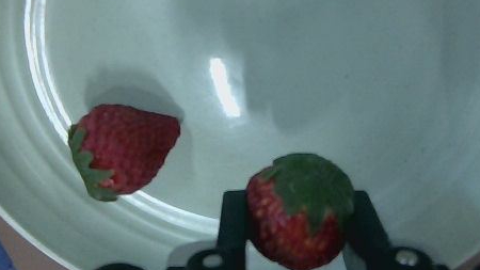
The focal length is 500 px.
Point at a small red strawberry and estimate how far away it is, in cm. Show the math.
Pixel: (121, 144)
Opposite edges: (77, 166), (176, 120)
Span in the image = √((176 − 77)² + (166 − 120)²) = 109 px
True span ≈ 3.6 cm
Distance = focal length × true span ÷ span in the image = 500 × 3.6 ÷ 109 = 16.5 cm
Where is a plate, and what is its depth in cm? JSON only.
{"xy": [374, 9], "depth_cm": 15.4}
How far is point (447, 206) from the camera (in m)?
0.183
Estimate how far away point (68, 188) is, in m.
0.187
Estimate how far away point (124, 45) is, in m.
0.162
